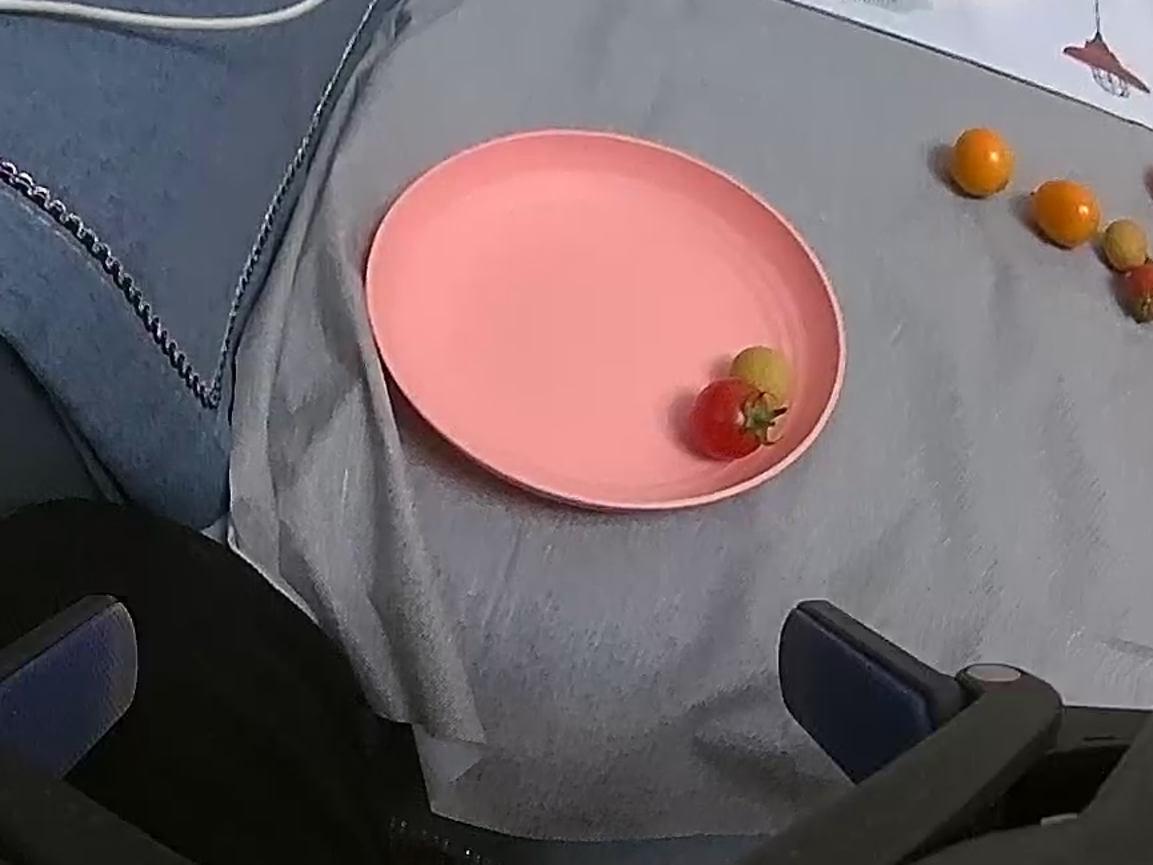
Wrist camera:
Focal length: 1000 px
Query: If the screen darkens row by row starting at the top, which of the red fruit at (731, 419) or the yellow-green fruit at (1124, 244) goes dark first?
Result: The yellow-green fruit.
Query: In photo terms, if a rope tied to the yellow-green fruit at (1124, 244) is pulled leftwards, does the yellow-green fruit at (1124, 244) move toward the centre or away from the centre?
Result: Toward the centre.
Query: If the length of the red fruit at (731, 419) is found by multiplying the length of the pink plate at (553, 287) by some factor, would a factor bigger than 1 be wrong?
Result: Yes.
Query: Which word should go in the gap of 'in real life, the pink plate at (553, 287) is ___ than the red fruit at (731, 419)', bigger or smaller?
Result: Bigger.
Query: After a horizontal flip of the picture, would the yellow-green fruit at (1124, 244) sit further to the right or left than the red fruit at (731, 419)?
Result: Left.
